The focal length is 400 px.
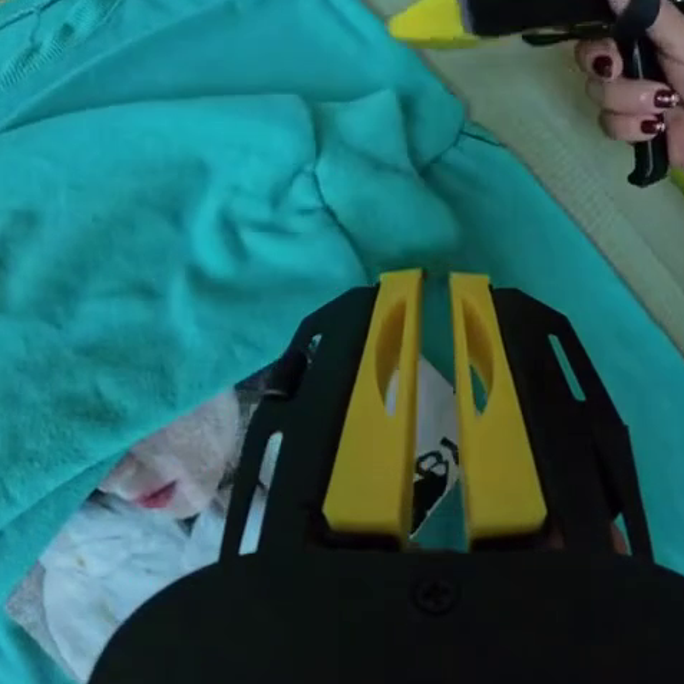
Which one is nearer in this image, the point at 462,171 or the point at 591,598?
the point at 591,598

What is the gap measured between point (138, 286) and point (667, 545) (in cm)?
32.0

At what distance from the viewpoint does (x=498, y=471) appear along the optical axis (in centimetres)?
6.9

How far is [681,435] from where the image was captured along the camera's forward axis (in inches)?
8.50

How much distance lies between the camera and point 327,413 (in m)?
0.085

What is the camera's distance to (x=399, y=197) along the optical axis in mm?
195

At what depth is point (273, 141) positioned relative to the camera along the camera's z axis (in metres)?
0.178

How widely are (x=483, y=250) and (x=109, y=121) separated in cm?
21.6

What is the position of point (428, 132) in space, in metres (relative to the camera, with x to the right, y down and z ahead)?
(0.054, -0.140, 0.245)

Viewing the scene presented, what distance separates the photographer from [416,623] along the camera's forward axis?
0.157 feet

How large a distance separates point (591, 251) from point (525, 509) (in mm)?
259

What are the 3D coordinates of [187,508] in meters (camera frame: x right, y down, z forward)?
(-0.060, 0.062, 0.144)

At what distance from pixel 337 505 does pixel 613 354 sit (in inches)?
9.16

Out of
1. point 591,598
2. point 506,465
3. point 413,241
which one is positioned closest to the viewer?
point 591,598

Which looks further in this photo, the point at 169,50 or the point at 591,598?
the point at 169,50

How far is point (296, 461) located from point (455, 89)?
32.0cm

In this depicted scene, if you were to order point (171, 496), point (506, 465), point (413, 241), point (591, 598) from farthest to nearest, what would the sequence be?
point (413, 241)
point (171, 496)
point (506, 465)
point (591, 598)

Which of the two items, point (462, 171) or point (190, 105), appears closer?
point (190, 105)

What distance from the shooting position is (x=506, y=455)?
71 millimetres

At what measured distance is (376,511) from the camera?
0.068 metres

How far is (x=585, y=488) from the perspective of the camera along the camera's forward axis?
62mm

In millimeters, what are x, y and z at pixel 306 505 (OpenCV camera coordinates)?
(-7, 29, 71)

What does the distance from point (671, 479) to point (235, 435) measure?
263mm
